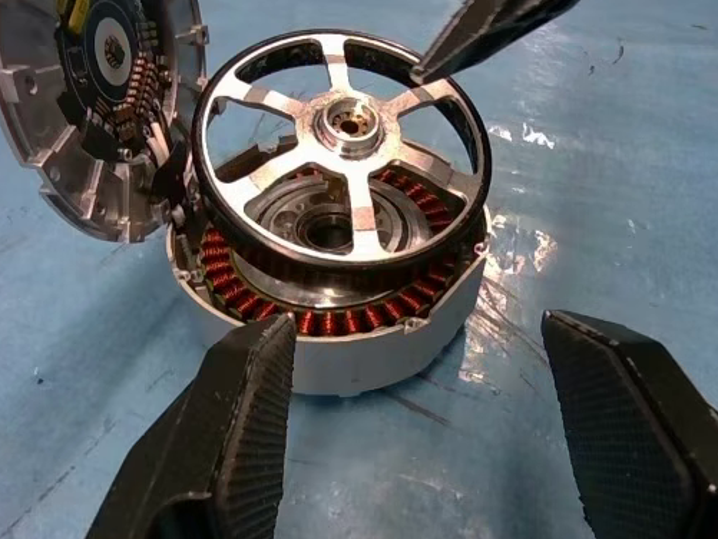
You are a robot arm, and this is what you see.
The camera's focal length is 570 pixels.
Point (566, 106) is further than point (400, 164) by how much? A rough figure will do.
roughly 11cm
Which has the larger depth value, point (584, 501) or point (685, 403)?
point (584, 501)
camera to point (592, 141) distance pls
A rough figure will do.
roughly 24cm
From this vantage point, how far off is point (698, 265)? A rough figure will do.
roughly 19cm
Work out how far point (80, 288) is from the camera's viewpoint. A rough figure will do.
roughly 18cm
What is the direct line distance between point (566, 106) and point (592, 141)? A rough figure will do.
roughly 3cm
